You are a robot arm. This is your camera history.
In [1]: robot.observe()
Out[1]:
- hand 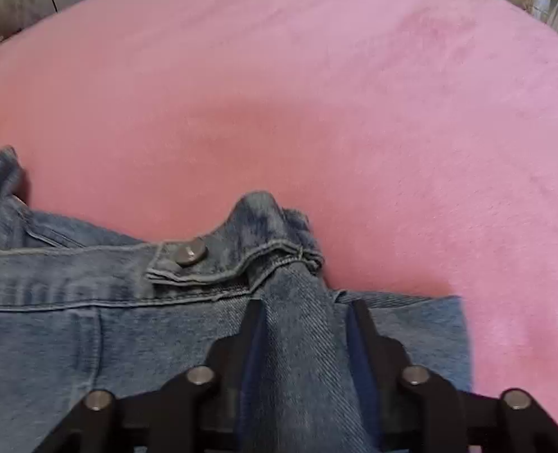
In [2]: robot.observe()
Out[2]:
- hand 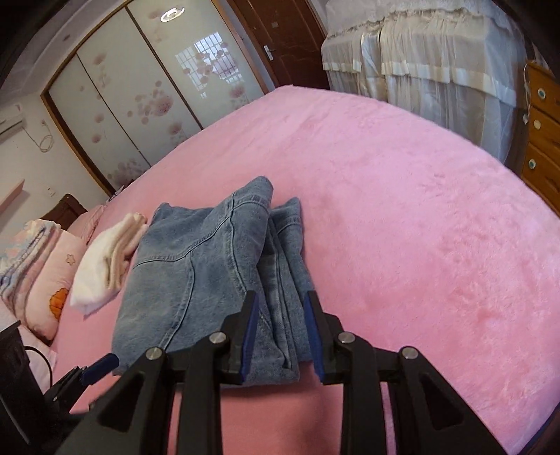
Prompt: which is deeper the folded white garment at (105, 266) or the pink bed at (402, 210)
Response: folded white garment

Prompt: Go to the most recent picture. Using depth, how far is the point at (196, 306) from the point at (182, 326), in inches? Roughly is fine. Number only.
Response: 1

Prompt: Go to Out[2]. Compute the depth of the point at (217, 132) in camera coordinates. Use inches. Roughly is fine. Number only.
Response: 37

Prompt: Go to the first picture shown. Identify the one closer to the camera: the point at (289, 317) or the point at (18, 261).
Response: point at (289, 317)

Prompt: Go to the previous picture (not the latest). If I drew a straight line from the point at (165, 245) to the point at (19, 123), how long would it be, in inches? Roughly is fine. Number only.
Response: 14

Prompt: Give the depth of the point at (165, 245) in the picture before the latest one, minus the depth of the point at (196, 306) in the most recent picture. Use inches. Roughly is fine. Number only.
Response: -2

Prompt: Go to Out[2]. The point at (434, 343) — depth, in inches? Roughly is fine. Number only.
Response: 5

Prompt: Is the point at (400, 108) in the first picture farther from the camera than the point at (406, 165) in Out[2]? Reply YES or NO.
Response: NO

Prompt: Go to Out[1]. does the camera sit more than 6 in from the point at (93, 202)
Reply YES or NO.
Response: YES

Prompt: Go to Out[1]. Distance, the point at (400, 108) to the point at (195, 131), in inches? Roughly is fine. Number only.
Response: 6

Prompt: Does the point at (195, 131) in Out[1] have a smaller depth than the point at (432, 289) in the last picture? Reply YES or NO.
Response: NO

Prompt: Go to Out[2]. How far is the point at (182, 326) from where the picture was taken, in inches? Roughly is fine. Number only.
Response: 8

